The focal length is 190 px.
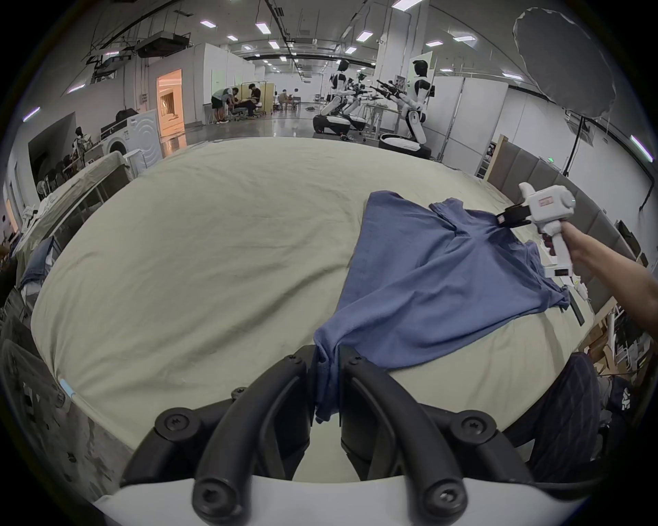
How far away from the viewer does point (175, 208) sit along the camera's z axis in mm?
346

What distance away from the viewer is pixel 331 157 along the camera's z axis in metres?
0.652

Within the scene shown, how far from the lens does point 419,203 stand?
1.546ft

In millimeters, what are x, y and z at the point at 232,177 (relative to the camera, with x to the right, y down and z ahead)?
(-269, -239, 462)

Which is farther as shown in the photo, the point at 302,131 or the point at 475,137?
the point at 302,131

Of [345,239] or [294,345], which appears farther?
[345,239]

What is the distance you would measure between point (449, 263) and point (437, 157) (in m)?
3.834

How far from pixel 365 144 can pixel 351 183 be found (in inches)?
128.70

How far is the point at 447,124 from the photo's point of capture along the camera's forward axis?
2473 millimetres

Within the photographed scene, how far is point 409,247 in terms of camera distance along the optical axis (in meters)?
0.303

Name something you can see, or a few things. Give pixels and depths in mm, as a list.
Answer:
- blue shirt (426, 277): 250 mm

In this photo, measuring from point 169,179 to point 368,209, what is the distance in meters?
0.635

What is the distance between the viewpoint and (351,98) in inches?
145.75

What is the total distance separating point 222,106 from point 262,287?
7055 mm

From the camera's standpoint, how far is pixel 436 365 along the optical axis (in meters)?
0.186

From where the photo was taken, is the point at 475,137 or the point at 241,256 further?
the point at 475,137

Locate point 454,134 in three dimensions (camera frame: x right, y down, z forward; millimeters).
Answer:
(2122, -2207, 2380)

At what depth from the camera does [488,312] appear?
23.1cm
